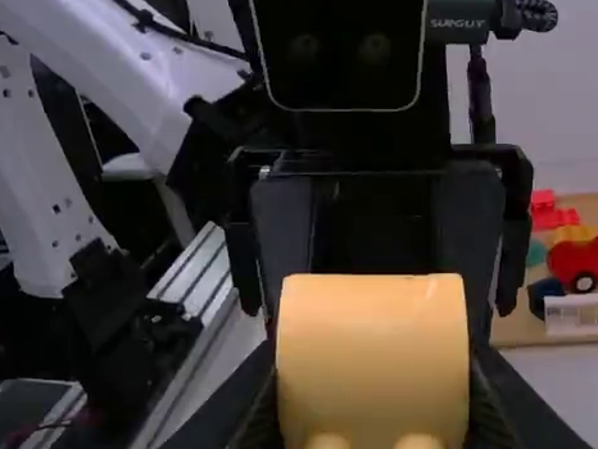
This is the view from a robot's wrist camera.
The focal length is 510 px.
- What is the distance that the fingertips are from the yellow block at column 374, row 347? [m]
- 0.016 m
